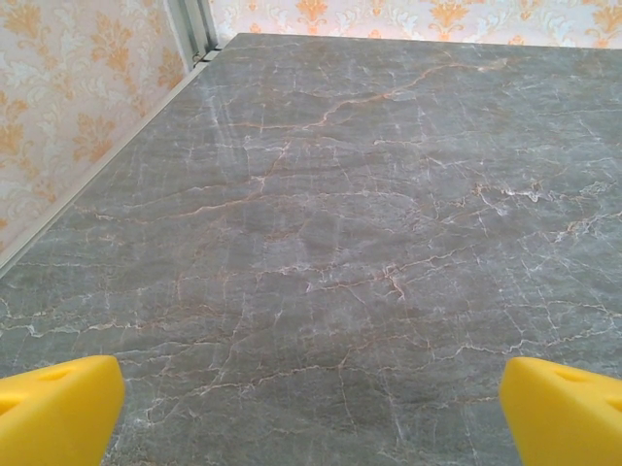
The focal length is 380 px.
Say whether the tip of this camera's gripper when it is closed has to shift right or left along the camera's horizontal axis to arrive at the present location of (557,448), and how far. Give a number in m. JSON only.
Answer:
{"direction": "right", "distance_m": 0.049}

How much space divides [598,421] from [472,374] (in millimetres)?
109

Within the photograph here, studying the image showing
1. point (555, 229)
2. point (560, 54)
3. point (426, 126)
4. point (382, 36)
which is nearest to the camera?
point (555, 229)

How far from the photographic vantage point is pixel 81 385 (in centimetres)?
7.8

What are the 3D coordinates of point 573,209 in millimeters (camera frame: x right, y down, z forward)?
(159, -15, 224)

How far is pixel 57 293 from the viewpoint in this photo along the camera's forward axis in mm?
215

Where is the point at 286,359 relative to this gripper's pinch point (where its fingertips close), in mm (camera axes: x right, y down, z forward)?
(-11, 24, 86)

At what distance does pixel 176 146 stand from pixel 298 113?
0.103 meters

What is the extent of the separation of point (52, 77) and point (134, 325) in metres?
0.249

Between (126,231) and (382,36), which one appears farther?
(382,36)

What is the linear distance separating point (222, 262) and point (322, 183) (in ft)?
0.282

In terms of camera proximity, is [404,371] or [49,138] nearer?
[404,371]

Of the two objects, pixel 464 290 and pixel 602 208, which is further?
pixel 602 208

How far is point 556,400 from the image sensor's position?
7.5cm

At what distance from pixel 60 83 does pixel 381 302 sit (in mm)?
325

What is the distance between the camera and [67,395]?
7.4cm

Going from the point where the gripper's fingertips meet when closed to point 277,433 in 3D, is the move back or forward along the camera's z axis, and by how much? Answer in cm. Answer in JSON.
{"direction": "forward", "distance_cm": 6.5}

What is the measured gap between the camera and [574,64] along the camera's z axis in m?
0.333

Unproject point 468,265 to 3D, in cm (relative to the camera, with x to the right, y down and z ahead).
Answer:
(8.8, 1.7, 20.5)

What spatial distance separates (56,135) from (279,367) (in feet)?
0.969

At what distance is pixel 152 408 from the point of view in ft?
0.556

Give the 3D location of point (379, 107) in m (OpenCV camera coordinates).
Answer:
(0.060, -0.104, 0.313)

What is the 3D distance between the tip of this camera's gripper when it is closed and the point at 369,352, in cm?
9.2

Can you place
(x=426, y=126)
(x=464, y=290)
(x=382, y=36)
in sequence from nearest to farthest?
(x=464, y=290) → (x=426, y=126) → (x=382, y=36)

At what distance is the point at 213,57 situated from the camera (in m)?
0.440

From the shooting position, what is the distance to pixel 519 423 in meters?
0.087

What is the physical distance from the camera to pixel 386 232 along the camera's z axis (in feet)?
0.738
